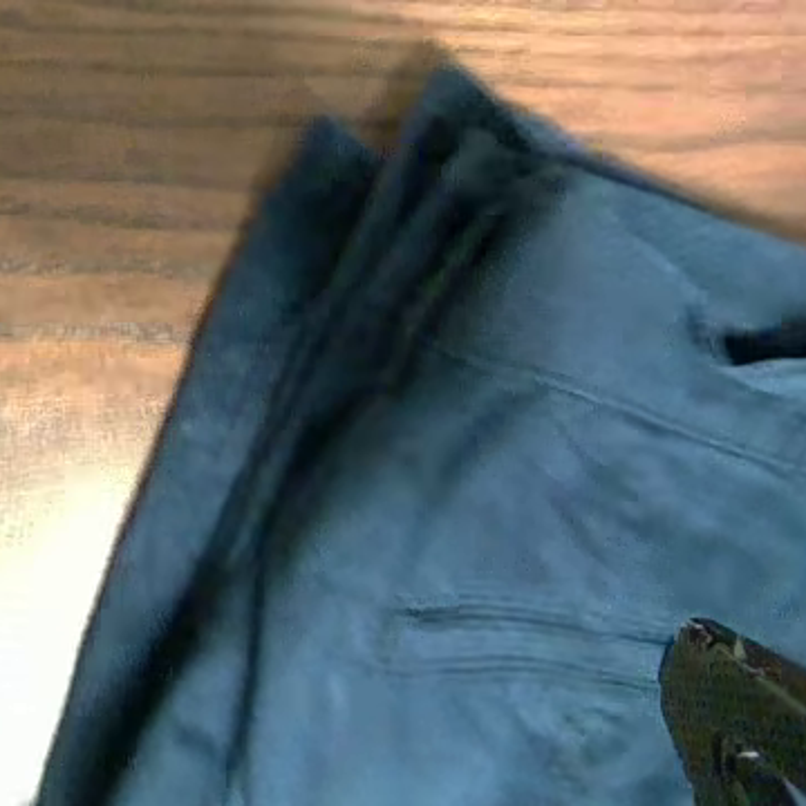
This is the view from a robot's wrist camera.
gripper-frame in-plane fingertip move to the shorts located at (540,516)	Right: 6 cm / down: 5 cm.
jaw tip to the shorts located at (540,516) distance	13 cm.
